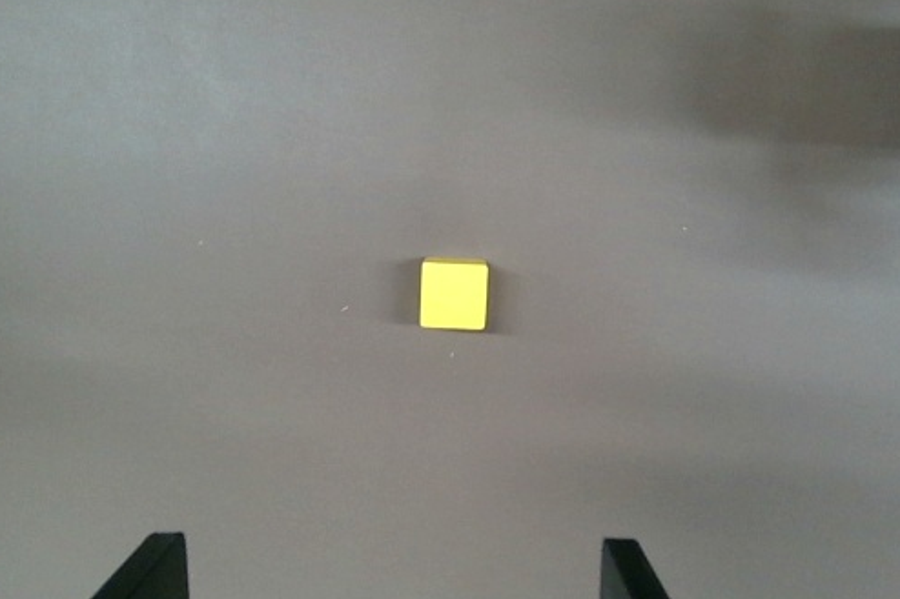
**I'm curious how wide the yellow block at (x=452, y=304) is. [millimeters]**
49mm.

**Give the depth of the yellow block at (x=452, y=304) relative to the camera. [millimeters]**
535mm.

